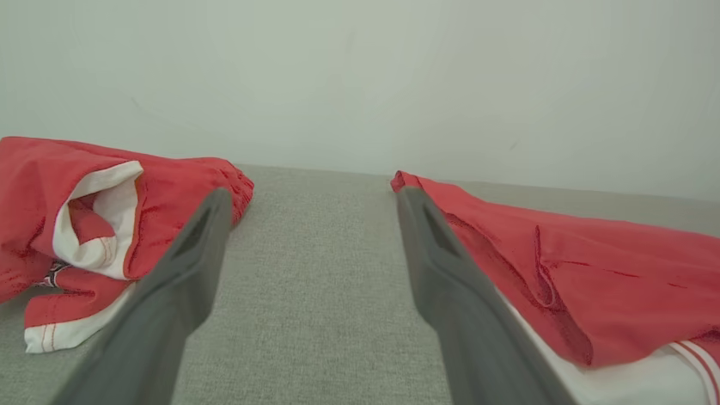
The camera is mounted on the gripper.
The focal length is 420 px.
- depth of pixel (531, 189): 52.2cm
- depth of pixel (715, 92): 66.1cm
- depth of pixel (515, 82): 63.8cm
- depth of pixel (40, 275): 25.5cm
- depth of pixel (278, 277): 31.4cm
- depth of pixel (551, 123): 66.9cm
